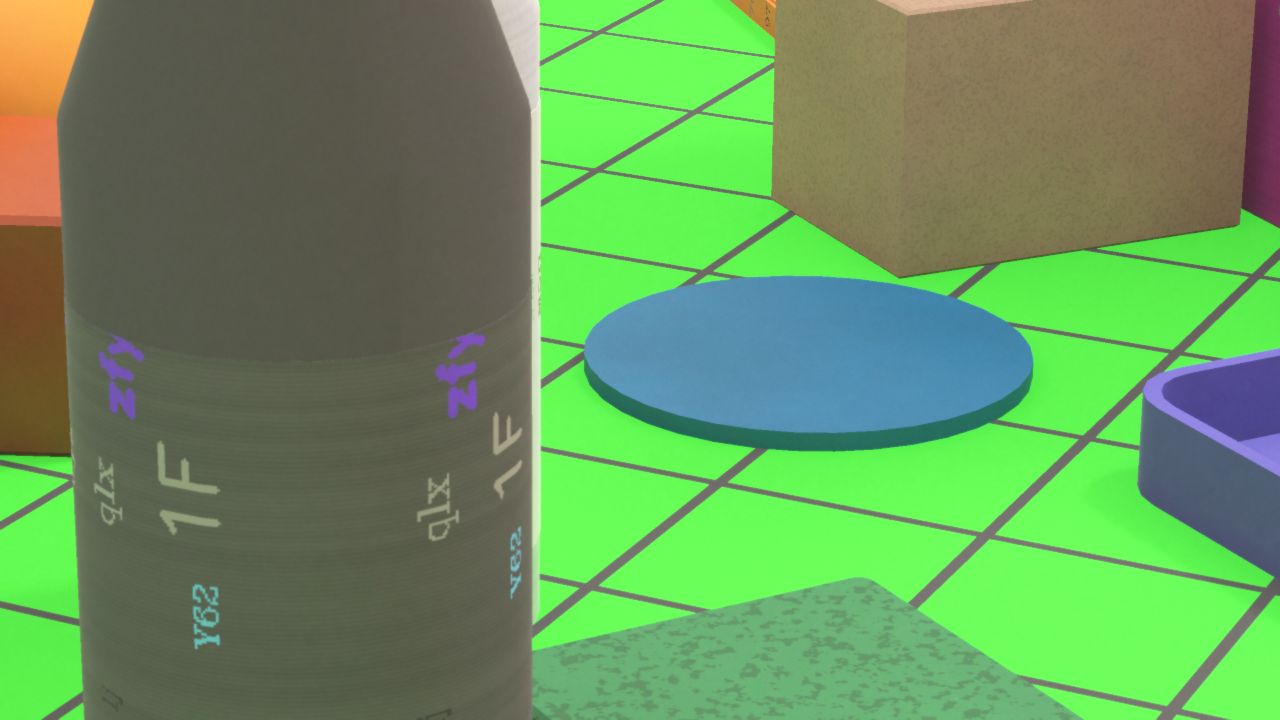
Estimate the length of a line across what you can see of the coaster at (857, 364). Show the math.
Actual size ≈ 9.2 cm
Edges: (584, 364), (1032, 364)
Size in pixels = 1032 − 584 = 448 px
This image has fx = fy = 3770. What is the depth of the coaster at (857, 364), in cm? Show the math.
Distance from the camera = focal length × actual size ÷ size in pixels = 3770 × 9.2 ÷ 448 = 77.4 cm
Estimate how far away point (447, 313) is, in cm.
46.5
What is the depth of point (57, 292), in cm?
72.1
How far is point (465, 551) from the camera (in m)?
0.479
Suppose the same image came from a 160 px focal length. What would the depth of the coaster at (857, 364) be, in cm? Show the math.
Distance from the camera = focal length × actual size ÷ size in pixels = 160 × 9.2 ÷ 448 = 3.3 cm
